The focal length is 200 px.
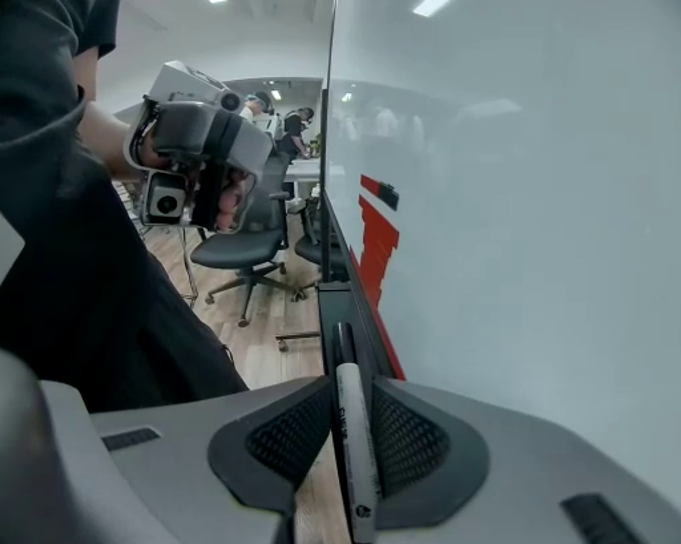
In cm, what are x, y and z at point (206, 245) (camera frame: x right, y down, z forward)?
(-84.2, -17.0, 114.8)

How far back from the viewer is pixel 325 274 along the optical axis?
1.075 metres

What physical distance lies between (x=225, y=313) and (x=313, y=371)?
2.653ft

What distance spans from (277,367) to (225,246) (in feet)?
2.580

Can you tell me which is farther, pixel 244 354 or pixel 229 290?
pixel 229 290

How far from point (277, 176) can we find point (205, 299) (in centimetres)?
110.1

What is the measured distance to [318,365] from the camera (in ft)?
3.538

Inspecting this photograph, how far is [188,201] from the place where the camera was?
15.4cm

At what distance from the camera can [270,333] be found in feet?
4.145

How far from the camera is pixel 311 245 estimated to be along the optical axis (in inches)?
48.54

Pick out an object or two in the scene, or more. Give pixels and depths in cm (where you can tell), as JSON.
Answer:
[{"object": "tray", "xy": [330, 302]}, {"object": "whiteboard marker", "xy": [351, 408]}, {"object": "office chair", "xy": [240, 252], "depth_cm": 110.4}]

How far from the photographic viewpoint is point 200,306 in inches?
55.39

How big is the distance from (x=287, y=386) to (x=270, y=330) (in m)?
1.322

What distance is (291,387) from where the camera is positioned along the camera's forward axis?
8.6cm

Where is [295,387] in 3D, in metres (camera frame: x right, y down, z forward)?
(-0.022, 0.055, 0.087)

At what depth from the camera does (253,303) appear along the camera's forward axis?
58.14 inches
